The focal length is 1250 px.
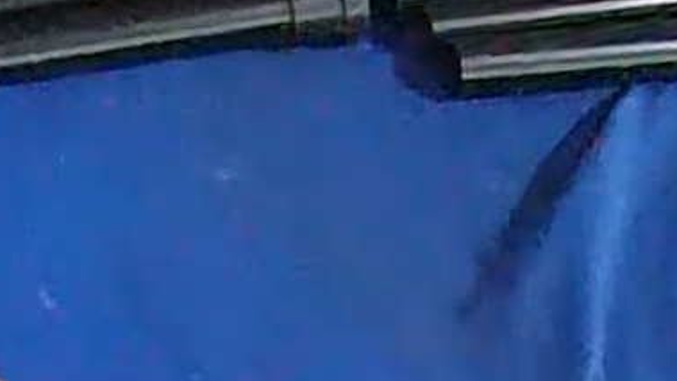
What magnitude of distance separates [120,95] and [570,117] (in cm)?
18.4

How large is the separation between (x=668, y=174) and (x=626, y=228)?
0.034 m

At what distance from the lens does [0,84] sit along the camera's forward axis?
0.488 meters

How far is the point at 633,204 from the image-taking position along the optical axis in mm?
496

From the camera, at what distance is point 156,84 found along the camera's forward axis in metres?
0.506

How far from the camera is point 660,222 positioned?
49.4cm

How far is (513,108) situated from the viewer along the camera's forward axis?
0.521 metres

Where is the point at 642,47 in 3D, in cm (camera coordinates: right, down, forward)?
(13.0, -6.2, 54.8)

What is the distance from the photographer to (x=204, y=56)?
1.698ft

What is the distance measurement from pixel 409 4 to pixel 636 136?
0.112 metres

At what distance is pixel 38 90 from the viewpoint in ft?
1.613

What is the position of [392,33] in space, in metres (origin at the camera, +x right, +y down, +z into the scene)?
(0.023, -0.068, 0.540)

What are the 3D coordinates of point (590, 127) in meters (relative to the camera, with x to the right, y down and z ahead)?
(0.102, -0.026, 0.519)

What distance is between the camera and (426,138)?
50.4 centimetres

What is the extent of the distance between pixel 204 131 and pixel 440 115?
0.097 meters

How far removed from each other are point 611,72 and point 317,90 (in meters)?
0.127

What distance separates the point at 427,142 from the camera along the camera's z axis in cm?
50.3

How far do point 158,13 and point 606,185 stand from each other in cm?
19.5
